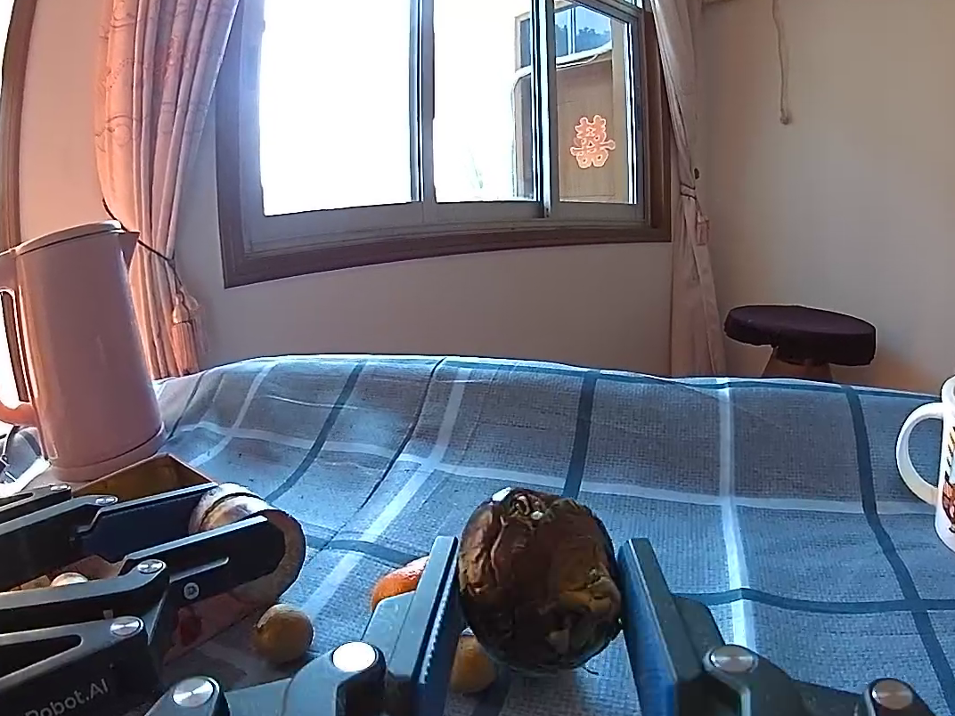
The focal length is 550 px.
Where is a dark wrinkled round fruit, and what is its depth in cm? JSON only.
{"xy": [541, 582], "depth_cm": 9.8}
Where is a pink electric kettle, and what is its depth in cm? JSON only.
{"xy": [77, 351], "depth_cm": 36.2}
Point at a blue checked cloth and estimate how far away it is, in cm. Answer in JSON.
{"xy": [799, 600], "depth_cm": 24.5}
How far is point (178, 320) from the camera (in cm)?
92.4
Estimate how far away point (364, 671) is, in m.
0.073
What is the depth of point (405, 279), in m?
1.435
